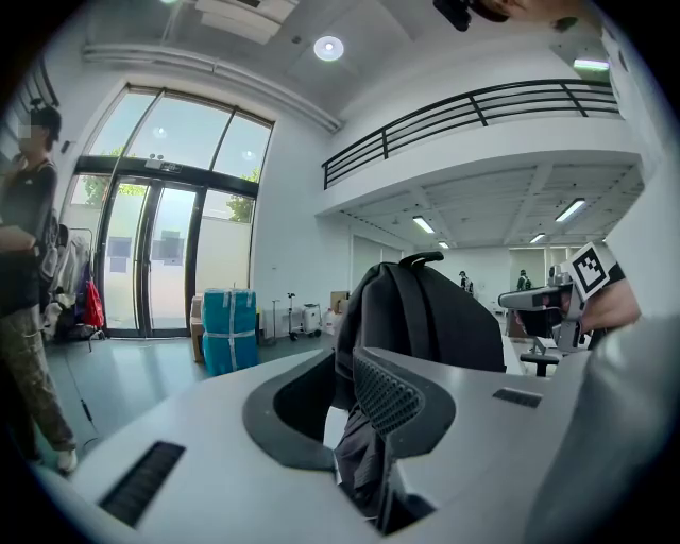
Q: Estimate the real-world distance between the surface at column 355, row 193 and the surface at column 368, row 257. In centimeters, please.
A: 221.7
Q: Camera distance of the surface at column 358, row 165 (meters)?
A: 2.621
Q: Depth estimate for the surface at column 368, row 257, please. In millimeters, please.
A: 4380
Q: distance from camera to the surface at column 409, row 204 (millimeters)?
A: 3020
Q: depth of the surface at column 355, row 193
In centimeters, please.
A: 241.9
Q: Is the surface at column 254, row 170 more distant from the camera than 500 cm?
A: No.
